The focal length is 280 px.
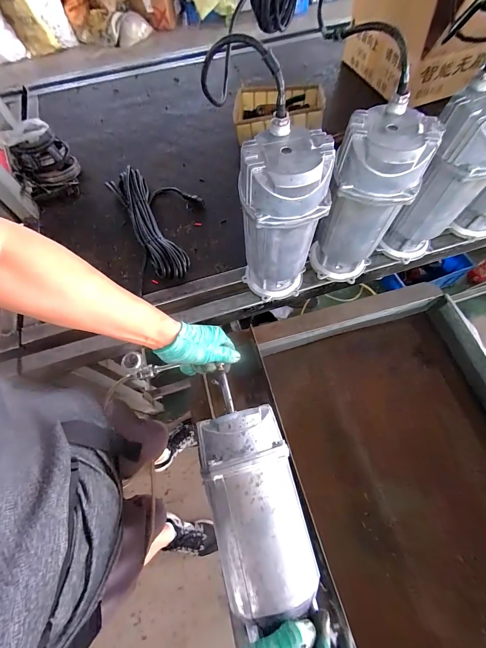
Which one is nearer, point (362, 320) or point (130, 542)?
point (130, 542)

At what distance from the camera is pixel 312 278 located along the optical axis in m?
0.63

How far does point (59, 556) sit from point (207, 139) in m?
0.96

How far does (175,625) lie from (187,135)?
65.44 inches

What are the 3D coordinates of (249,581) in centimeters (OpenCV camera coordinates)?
(0.8, 30.4, 33.3)

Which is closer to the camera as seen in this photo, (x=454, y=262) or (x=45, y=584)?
(x=45, y=584)

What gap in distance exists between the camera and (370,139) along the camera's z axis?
0.38m

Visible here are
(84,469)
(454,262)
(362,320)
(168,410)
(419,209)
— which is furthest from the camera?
(454,262)

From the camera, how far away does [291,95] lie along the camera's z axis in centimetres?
82.9

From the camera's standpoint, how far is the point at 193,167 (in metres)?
0.80

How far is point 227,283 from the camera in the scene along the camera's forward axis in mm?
634

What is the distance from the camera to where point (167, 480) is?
47.54 inches

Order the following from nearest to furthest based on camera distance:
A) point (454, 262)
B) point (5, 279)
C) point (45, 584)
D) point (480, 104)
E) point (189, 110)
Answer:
point (45, 584)
point (5, 279)
point (480, 104)
point (189, 110)
point (454, 262)

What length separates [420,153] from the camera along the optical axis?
37.0 centimetres

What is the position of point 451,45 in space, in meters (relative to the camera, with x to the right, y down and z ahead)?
(0.548, -0.731, 0.740)

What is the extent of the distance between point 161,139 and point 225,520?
3.180 feet

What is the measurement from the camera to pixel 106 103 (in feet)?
3.06

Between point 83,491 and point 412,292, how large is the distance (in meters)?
0.68

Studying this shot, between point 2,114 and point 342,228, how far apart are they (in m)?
0.89

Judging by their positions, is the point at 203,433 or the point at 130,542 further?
the point at 130,542

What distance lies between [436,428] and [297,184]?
574 mm

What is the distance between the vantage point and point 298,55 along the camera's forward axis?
3.479ft

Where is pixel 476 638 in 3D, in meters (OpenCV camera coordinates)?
(0.445, 0.598, 0.536)
